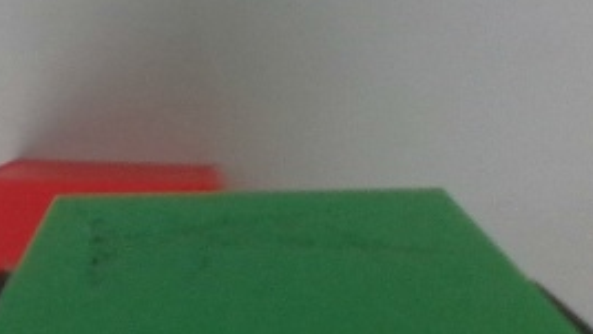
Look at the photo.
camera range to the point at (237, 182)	24.7cm
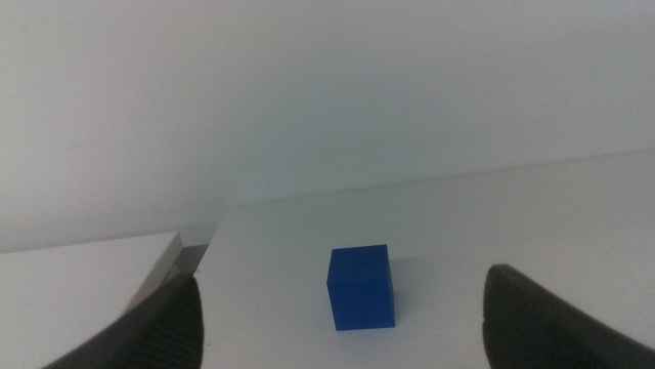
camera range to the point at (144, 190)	66.4cm
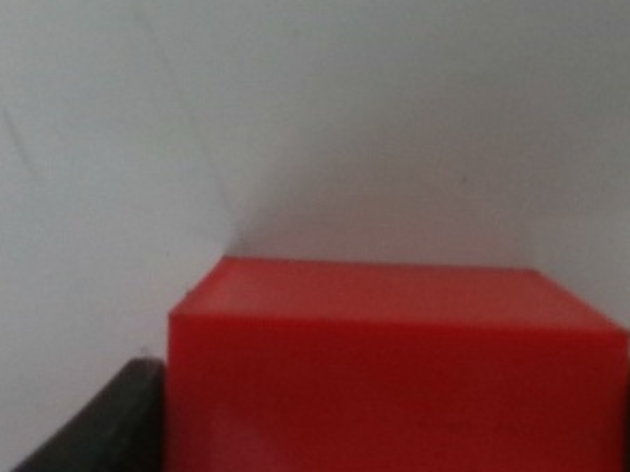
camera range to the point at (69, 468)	9.0cm
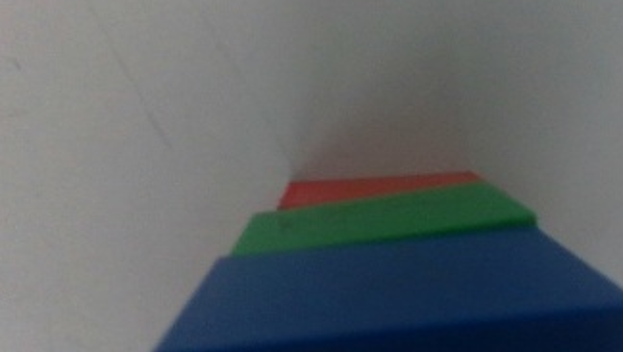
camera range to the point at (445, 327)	11.8cm
